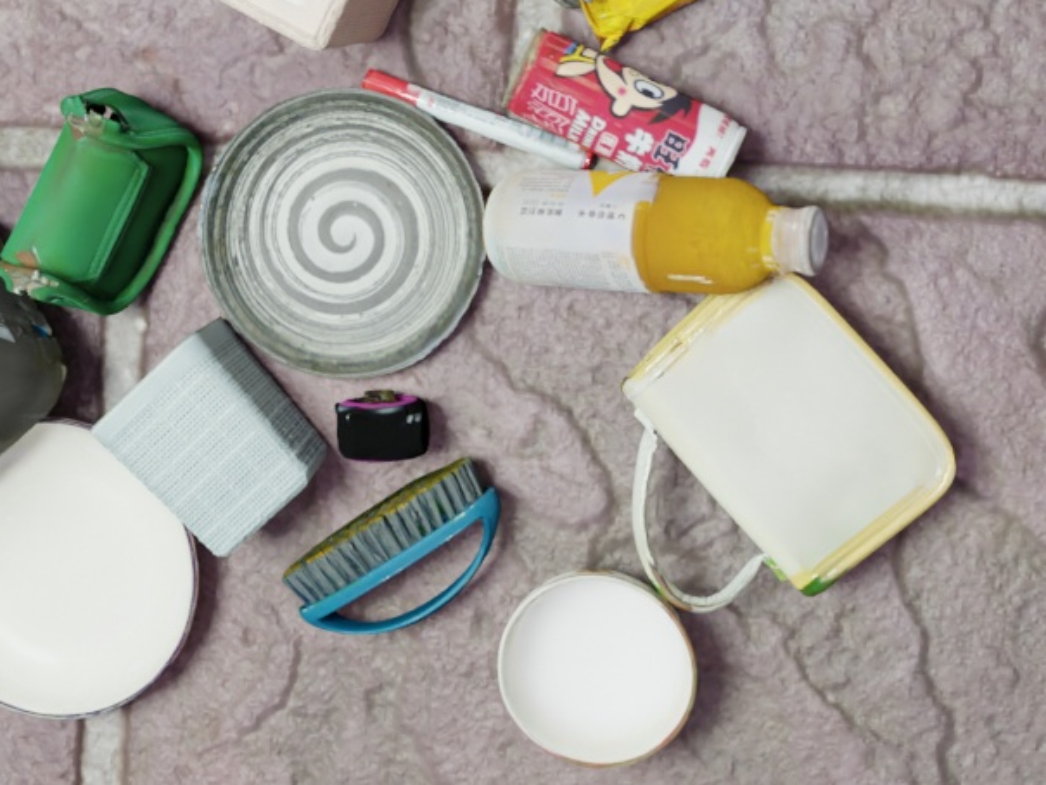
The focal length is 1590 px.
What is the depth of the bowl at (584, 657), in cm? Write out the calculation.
Opposite edges: (496, 668), (697, 668)
Real size across the view ≈ 11.9 cm
Apparent size = 697 - 496 = 201 px
Distance from the camera = focal length · real size / apparent size = 1590 · 11.9 / 201 = 94.1 cm
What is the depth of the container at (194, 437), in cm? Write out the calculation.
Opposite edges: (150, 371), (283, 509)
Real size across the view ≈ 11.6 cm
Apparent size = √((283 - 150)² + (509 - 371)²) = 192 px
Distance from the camera = focal length · real size / apparent size = 1590 · 11.6 / 192 = 96.1 cm
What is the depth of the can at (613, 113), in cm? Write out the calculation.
Opposite edges: (524, 68), (730, 168)
Real size across the view ≈ 13.3 cm
Apparent size = √((730 - 524)² + (168 - 68)²) = 229 px
Distance from the camera = focal length · real size / apparent size = 1590 · 13.3 / 229 = 92.3 cm
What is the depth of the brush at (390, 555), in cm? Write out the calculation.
Opposite edges: (304, 620), (499, 497)
Real size across the view ≈ 13.9 cm
Apparent size = √((499 - 304)² + (620 - 497)²) = 231 px
Distance from the camera = focal length · real size / apparent size = 1590 · 13.9 / 231 = 95.7 cm
